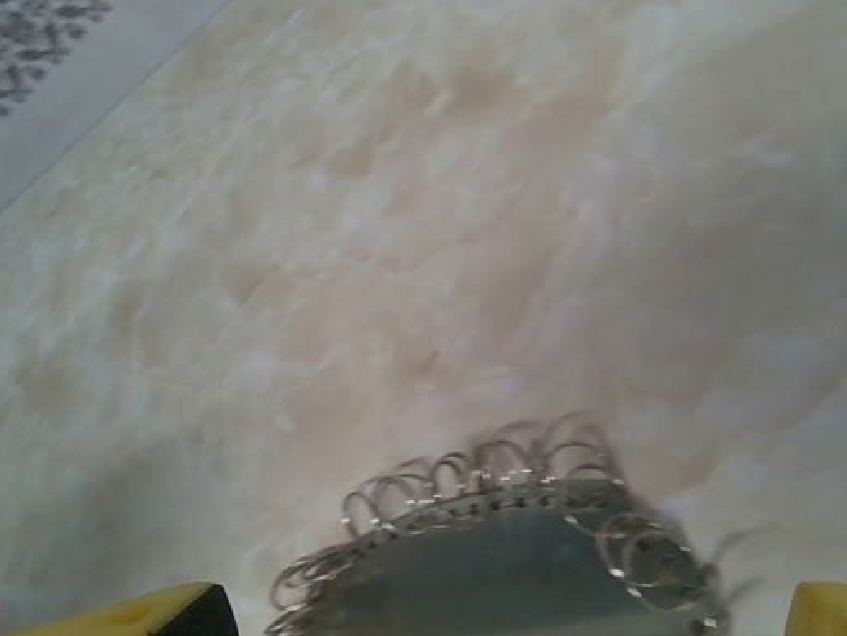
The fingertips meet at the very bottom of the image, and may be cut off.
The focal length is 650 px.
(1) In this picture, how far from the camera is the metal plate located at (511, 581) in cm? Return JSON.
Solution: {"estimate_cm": 21.5}
